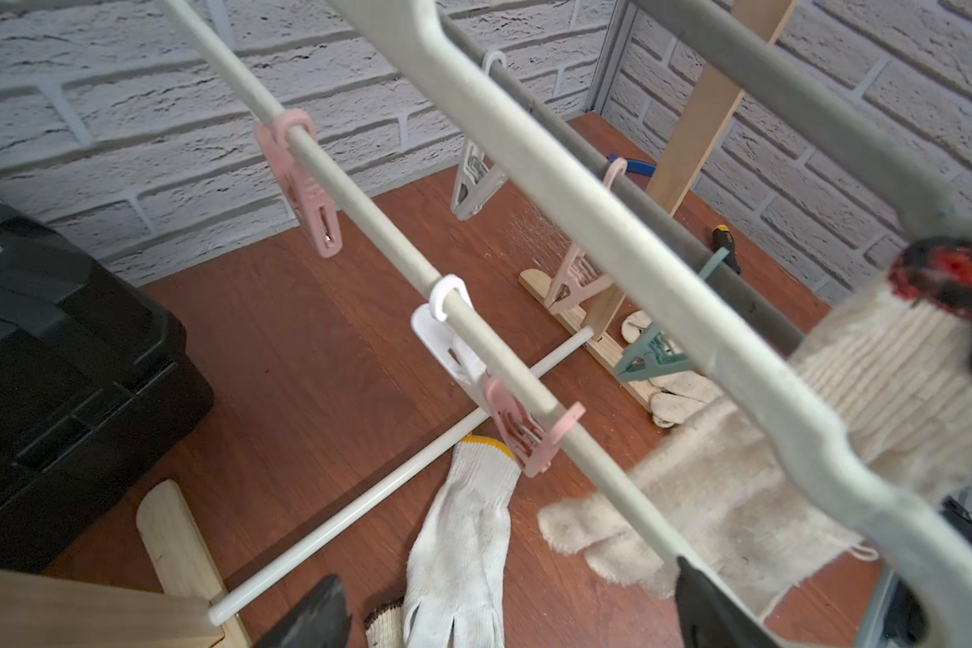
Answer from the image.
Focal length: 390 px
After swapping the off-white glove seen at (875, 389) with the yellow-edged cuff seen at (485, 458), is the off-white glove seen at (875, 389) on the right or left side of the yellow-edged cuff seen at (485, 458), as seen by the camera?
left
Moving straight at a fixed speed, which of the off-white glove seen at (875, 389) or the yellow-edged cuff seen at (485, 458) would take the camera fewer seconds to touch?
the off-white glove
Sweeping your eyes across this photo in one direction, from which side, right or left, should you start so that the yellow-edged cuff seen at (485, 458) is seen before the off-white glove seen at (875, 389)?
left
